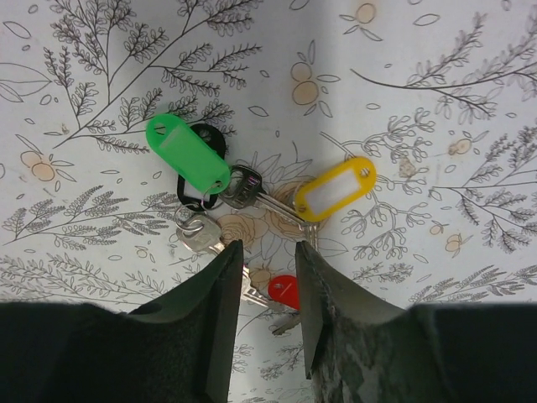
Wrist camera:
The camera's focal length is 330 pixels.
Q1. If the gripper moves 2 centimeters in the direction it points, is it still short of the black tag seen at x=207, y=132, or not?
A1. yes

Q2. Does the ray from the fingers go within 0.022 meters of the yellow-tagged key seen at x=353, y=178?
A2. no

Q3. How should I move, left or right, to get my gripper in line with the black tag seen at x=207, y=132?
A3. Should be left.

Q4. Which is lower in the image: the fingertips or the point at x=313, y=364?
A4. In the image, the point at x=313, y=364 appears lower than the fingertips.

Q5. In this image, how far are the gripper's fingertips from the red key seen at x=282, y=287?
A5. About 7.7 centimeters straight-line.

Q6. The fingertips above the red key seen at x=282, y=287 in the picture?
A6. Yes.

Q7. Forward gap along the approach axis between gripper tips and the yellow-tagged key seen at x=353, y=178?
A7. 4.5 centimeters more.

